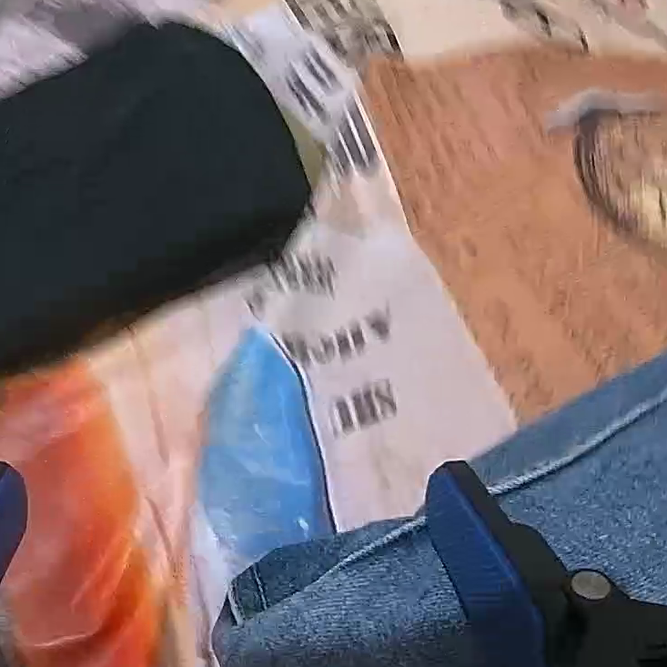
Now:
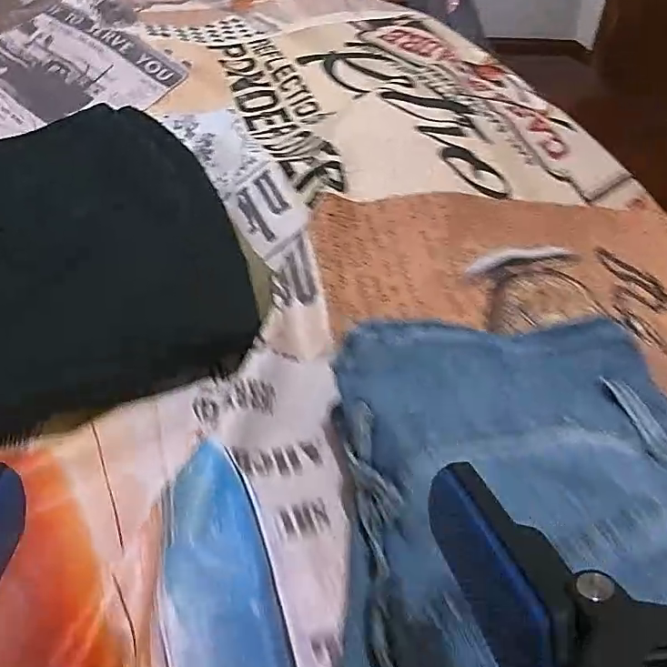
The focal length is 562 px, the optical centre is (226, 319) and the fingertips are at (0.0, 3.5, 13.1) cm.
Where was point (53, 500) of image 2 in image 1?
[88, 416]
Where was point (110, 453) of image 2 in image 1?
[152, 358]
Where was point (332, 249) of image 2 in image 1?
[393, 117]
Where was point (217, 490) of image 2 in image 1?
[265, 386]
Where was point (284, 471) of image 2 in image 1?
[346, 354]
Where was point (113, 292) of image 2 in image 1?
[148, 190]
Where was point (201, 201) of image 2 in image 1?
[244, 95]
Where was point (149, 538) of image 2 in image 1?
[191, 447]
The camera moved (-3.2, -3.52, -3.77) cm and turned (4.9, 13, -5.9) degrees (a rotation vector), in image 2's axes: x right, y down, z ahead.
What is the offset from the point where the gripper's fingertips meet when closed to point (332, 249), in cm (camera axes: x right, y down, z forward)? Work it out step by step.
In image 1: (393, 117)
Lens distortion: too large to triangulate
Estimated depth ≈ 33.1 cm
Right of the camera ≈ 6.4 cm
Down from the camera ≈ -4.2 cm
From the fingertips = (right, down, depth) - fingertips = (6.4, -4.2, 33.1) - (0.0, 3.5, 13.1) = (6.4, -7.7, 20.0) cm
Between the fingers? no
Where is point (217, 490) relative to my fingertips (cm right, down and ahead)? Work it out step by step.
In image 1: (265, 386)
Lens distortion: small
Corrected for the turn = (265, 386) rotated by (-4.9, -13, 5.9) degrees = (127, 434)
Parallax in x = 127 - 217 = -90 px
Pixels from centre = 127 - 226 = -99 px
Depth = (focal length · move right - pixels from centre · move ahead) / parallax = (562 · (-3.2) - (-99) · (-3.77)) / (-90) = (-1798.4 - 373.23) / (-90) = -2171.63 / (-90) = 24.1 cm
Right of the camera ≈ -0.4 cm
Down from the camera ≈ 7.6 cm
From the fingertips = (right, down, depth) - fingertips = (-0.4, 7.6, 24.1) - (0.0, 3.5, 13.1) = (-0.4, 4.1, 11.0) cm
Between the fingers? no
